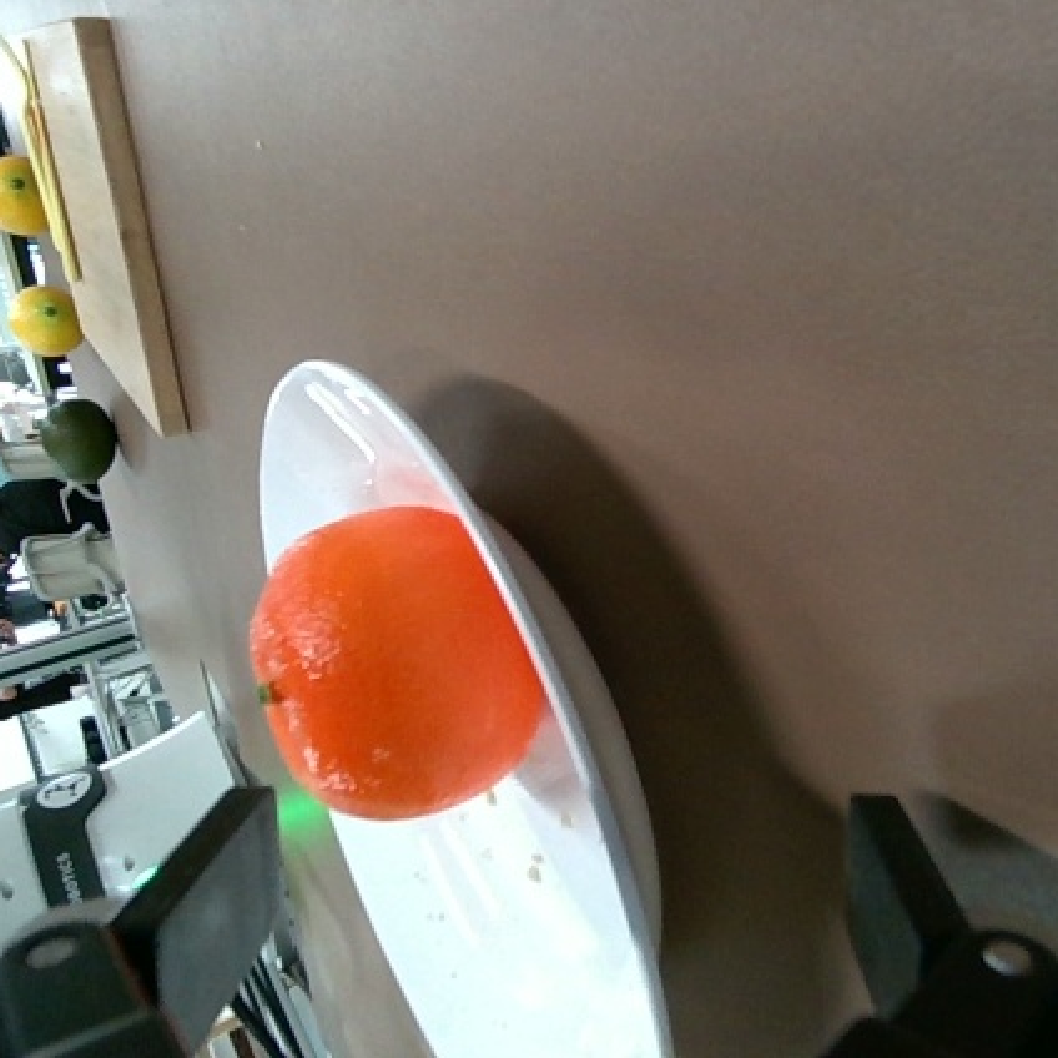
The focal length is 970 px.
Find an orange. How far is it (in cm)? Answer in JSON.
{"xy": [397, 684], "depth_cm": 20.1}
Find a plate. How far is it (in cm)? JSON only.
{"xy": [515, 902], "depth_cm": 28.5}
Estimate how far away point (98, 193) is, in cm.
56.9
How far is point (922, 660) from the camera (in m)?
0.14
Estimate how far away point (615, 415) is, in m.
0.19
